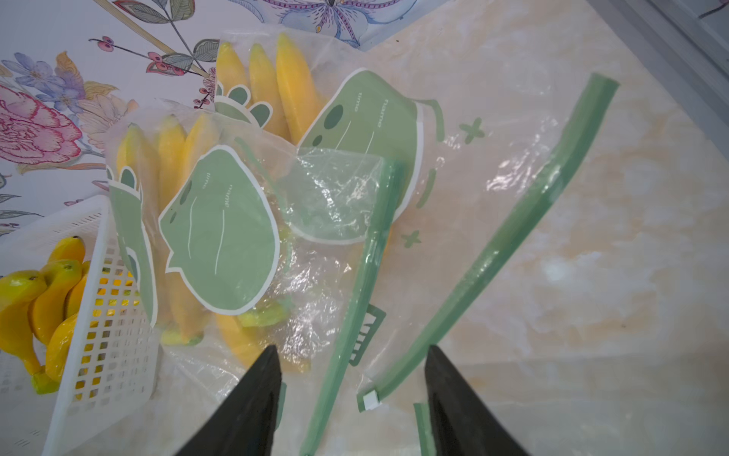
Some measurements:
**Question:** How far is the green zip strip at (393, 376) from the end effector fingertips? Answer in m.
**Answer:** 0.152

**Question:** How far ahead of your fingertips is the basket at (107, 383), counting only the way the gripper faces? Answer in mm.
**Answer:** 110

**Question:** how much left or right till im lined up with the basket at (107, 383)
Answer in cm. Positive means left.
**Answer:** 27.5

